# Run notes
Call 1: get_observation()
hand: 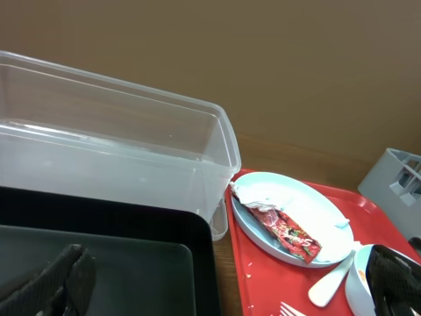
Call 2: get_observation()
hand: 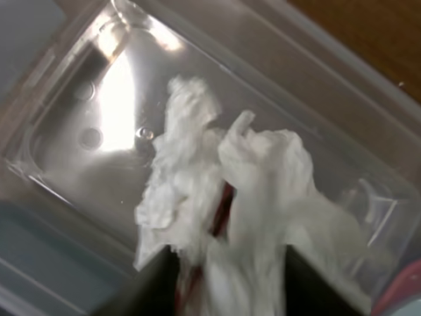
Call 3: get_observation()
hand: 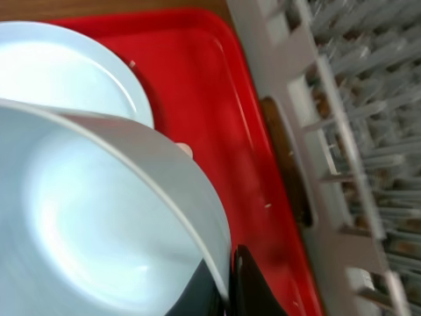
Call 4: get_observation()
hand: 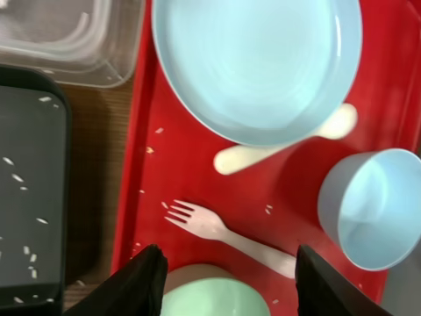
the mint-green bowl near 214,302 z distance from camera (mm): 264
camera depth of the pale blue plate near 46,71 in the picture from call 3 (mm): 255
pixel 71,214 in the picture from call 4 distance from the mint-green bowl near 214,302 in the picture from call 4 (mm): 148
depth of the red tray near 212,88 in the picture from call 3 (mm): 305
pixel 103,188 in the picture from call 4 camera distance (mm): 230
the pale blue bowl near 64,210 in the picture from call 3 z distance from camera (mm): 145
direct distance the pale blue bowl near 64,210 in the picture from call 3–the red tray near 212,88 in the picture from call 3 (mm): 203
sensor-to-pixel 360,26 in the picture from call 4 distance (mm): 243
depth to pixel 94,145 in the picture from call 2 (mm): 236
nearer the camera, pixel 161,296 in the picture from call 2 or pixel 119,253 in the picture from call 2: pixel 161,296 in the picture from call 2
